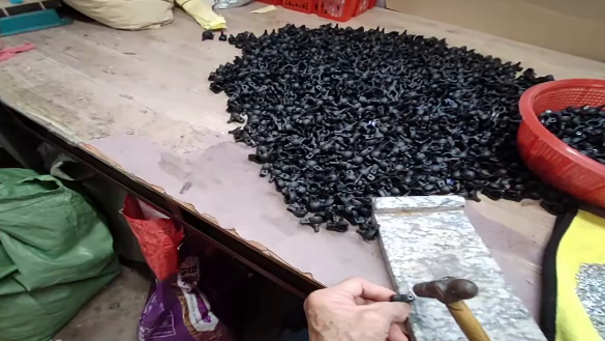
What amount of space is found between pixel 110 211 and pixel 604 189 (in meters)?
0.89

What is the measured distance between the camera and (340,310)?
0.794 ft

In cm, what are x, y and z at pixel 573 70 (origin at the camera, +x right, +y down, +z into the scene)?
(58.0, -27.5, 80.8)

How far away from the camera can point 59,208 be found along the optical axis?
0.60 metres

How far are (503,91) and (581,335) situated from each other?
20.59 inches

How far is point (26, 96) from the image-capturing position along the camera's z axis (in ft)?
1.71

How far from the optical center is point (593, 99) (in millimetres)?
551

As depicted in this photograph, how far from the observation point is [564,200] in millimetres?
449

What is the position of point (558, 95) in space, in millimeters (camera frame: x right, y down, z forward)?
(365, -135, 530)

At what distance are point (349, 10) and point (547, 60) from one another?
48.2 centimetres

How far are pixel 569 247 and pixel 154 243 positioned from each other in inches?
22.10

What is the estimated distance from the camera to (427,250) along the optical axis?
34.7 cm

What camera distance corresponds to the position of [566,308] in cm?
30.5

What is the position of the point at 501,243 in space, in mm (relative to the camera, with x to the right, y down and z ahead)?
(227, 115, 388)

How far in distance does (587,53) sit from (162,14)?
0.99 m

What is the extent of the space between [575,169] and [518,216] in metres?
0.09

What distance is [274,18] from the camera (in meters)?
0.85

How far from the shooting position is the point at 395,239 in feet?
1.16
